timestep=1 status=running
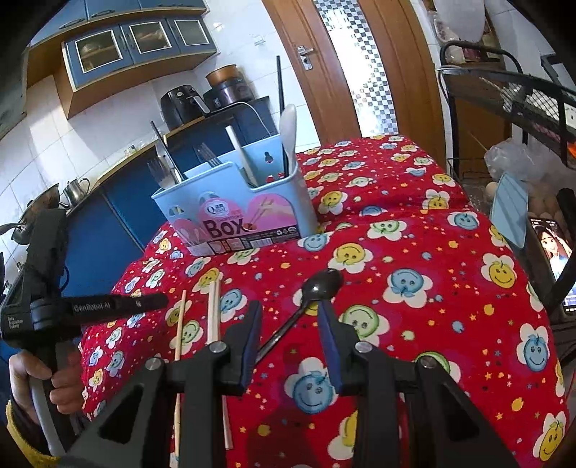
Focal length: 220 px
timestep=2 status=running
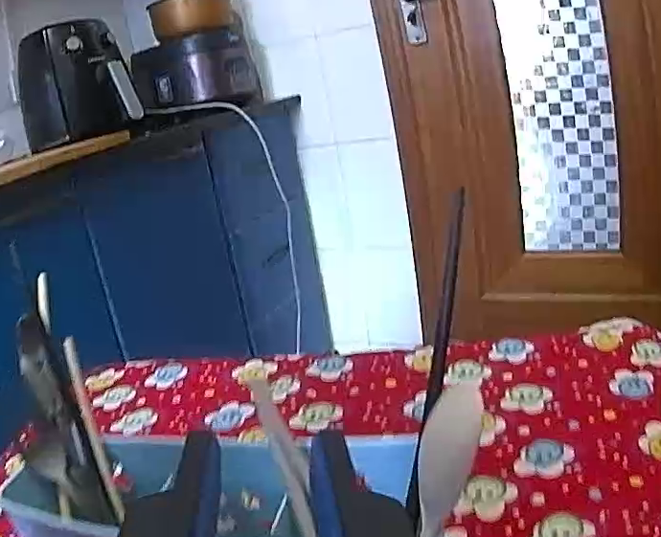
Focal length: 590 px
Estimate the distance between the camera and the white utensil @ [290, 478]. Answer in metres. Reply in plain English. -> Looks like 0.235 m.
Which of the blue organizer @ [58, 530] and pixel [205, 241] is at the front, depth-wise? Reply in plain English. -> Pretty sure it's the blue organizer @ [58, 530].
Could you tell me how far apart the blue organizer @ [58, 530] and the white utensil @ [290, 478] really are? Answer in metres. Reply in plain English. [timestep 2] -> Roughly 0.101 m.
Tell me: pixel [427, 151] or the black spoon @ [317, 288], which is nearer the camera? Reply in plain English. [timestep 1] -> The black spoon @ [317, 288].
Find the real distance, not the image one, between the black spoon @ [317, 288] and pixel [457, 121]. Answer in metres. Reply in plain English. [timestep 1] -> ~0.464 m
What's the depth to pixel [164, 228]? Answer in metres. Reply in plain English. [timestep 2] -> About 1.121 m from the camera.
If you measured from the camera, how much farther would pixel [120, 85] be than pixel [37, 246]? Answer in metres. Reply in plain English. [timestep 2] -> Just about 0.299 m.
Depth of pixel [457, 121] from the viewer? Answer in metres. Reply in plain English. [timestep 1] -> It's about 0.301 m away.
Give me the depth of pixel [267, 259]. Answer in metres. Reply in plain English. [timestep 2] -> Looks like 1.463 m.
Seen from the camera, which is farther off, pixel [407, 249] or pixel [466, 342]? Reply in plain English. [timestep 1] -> Pixel [407, 249] is the more distant one.
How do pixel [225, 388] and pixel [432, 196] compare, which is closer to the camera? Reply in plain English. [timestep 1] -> I'd say pixel [225, 388].
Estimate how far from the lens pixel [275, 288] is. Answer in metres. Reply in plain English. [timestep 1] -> It's 0.200 m away.
